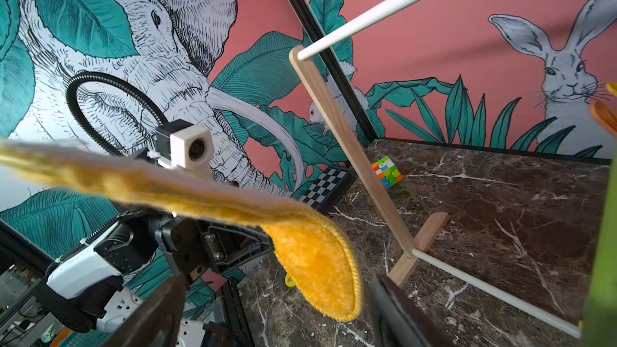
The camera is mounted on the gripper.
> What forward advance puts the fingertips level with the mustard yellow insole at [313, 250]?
0.057 m
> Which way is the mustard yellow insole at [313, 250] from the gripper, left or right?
right
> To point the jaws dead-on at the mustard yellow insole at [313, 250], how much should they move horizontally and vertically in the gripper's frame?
right by 0.027 m / down by 0.045 m
